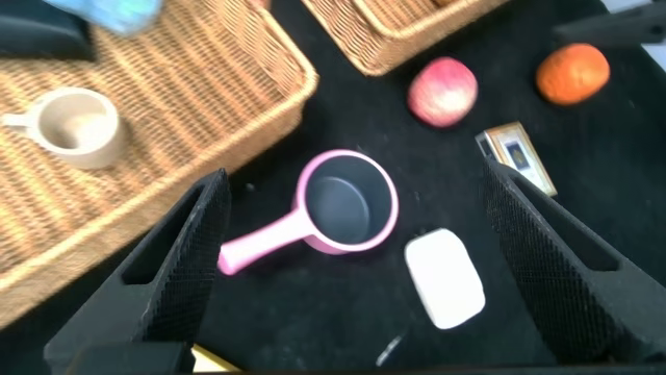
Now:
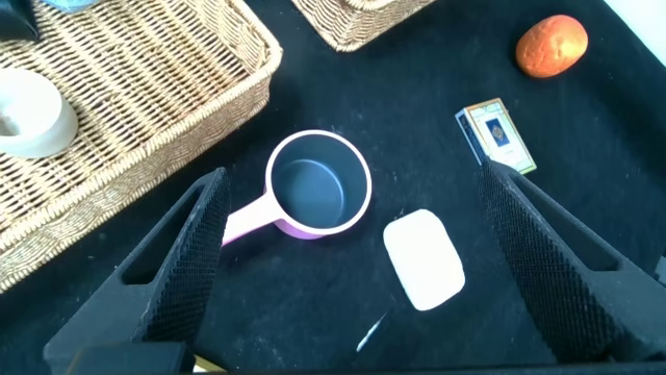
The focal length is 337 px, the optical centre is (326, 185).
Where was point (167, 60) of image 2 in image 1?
[209, 82]
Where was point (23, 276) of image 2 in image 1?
[75, 278]
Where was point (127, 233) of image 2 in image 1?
hidden
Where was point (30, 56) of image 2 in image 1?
[90, 77]
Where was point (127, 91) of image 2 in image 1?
[173, 109]
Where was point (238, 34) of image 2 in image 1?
[275, 59]
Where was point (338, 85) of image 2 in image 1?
[365, 108]
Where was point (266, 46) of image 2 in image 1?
[302, 71]
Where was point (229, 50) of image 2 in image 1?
[265, 73]
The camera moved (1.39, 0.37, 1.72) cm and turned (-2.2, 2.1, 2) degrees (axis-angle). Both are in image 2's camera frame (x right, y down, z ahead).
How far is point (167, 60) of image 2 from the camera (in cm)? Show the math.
Same point in image 1: (209, 82)
Lens distortion: small
Without the rotation = (209, 82) rotated by (2.2, -2.1, -2) degrees = (190, 71)
Disparity in x = 190 - 167 = 23 px
Pixels from centre = 190 - 326 = -136 px
Depth = (focal length * move right - pixels from centre * move ahead) / disparity = (337 * 1.39 - (-136) * 1.72) / 23 = (468.43 - (-233.92)) / 23 = 702.35 / 23 = 30.5 cm
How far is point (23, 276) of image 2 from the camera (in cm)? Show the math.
Same point in image 1: (75, 278)
Lens distortion: small
Without the rotation = (75, 278) rotated by (2.2, -2.1, -2) degrees = (61, 276)
Disparity in x = 61 - 23 = 38 px
Pixels from centre = 61 - 326 = -265 px
Depth = (focal length * move right - pixels from centre * move ahead) / disparity = (337 * 1.39 - (-265) * 1.72) / 38 = (468.43 - (-455.8)) / 38 = 924.23 / 38 = 24.3 cm
